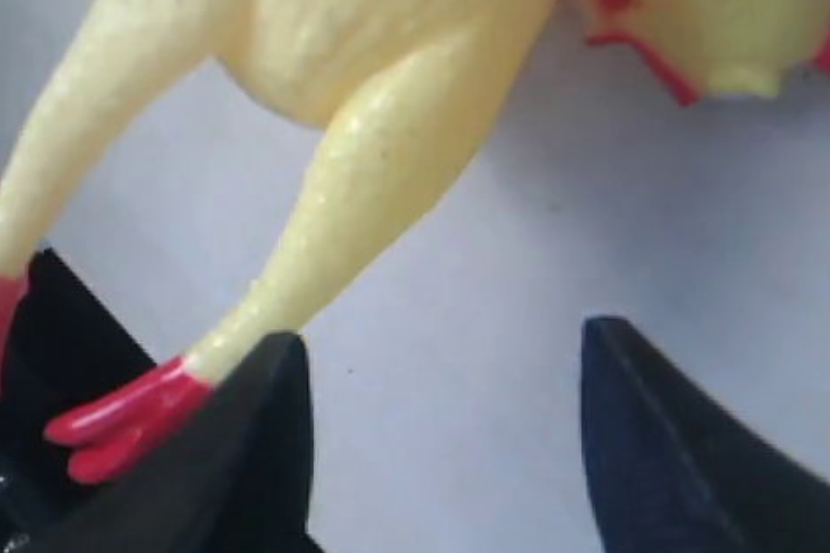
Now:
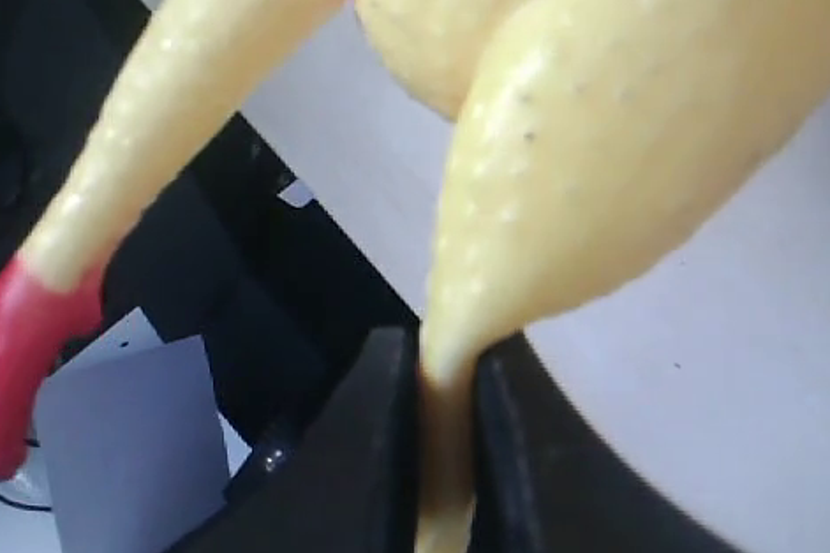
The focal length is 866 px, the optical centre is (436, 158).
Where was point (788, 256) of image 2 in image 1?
[421, 278]
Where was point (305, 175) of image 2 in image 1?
hidden
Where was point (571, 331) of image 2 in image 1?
hidden
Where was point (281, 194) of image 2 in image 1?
hidden
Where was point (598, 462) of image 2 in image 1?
on the gripper
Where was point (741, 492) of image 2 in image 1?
[395, 471]
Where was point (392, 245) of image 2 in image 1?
[112, 283]
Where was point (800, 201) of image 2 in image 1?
[428, 236]
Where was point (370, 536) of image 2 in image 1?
on the gripper
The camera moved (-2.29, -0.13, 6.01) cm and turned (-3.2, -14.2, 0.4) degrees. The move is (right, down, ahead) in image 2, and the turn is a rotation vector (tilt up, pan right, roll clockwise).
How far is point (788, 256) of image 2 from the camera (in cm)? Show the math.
In image 1: (421, 278)
Lens distortion: small
With the camera's turn undone = (421, 278) rotated by (3.2, 14.2, -0.4) degrees = (639, 231)
Disparity in x = 639 − 788 = -149 px
Pixels from centre = 639 − 436 = 203 px
Depth = (focal length × move right − pixels from centre × move ahead) ÷ disparity = (866 × (-2.29) − 203 × 6.01) ÷ (-149) = (-1983.14 − 1220.03) ÷ (-149) = -3203.17 ÷ (-149) = 21.5 cm
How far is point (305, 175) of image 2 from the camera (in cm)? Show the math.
In image 1: hidden, so can't triangulate
Estimated depth ≈ 32.2 cm
